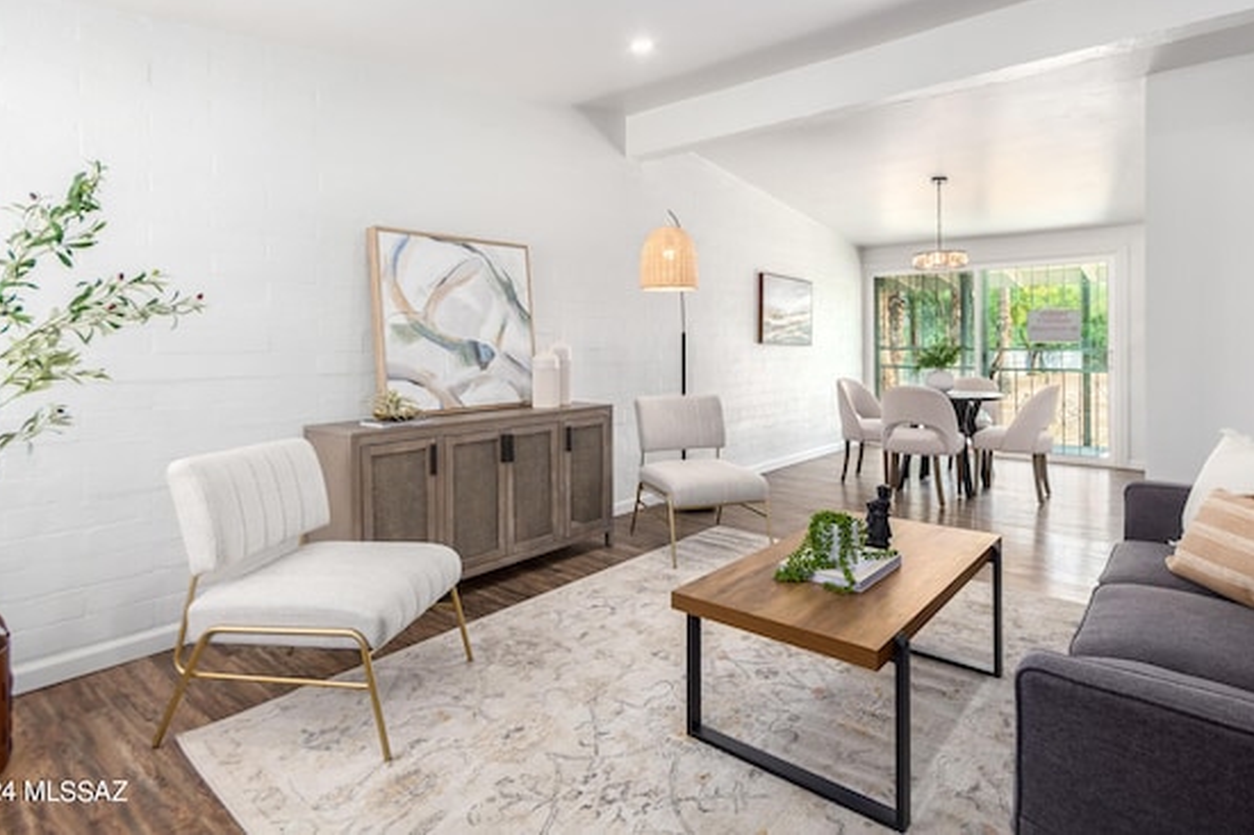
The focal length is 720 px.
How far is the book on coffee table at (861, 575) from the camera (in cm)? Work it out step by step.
Edges: (811, 582), (901, 558)
Real size ≈ 28.6 cm
Apparent size = sqrt((901 - 811)^2 + (582 - 558)^2) = 93 px
Depth = focal length * real size / apparent size = 720 * 28.6 / 93 = 221.4 cm
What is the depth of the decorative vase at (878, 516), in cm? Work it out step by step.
Edges: (878, 485), (880, 549)
Real size ≈ 21.5 cm
Apparent size = sqrt((880 - 878)^2 + (549 - 485)^2) = 64 px
Depth = focal length * real size / apparent size = 720 * 21.5 / 64 = 241.9 cm
